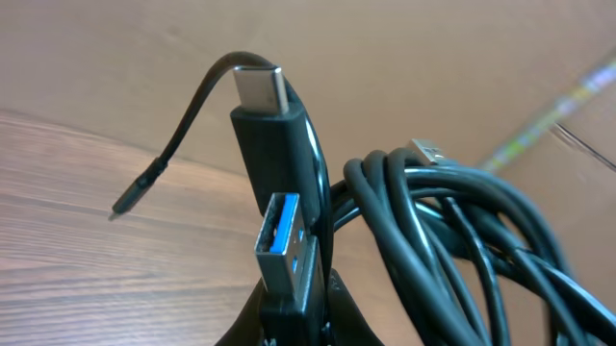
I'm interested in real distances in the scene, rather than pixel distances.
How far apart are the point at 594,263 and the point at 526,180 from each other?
0.753 ft

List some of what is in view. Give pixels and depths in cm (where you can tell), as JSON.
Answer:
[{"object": "coiled cords", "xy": [462, 231]}, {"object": "silver-tipped plug", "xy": [262, 86], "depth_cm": 7.7}, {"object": "blue-tongued USB plug", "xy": [287, 235], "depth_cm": 6.5}]

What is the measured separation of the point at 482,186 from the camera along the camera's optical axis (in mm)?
98

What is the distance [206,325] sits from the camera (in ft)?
1.368

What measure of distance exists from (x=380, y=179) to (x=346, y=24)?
0.491 meters

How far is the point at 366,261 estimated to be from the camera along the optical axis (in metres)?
0.702

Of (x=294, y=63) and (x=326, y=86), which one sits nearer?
(x=294, y=63)

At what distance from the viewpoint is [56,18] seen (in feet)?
1.381

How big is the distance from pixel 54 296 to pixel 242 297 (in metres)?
0.229

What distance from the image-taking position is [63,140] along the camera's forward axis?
498mm

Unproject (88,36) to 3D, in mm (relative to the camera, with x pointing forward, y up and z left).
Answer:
(443, 197, 316)

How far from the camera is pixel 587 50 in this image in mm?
659

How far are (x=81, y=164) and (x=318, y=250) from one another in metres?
0.539

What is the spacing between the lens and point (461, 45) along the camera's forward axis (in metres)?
0.587

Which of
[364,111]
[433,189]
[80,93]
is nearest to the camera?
[433,189]

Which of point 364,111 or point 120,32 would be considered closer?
point 120,32

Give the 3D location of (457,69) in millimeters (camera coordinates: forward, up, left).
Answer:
(621, 208, -297)

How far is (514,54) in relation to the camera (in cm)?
62.5
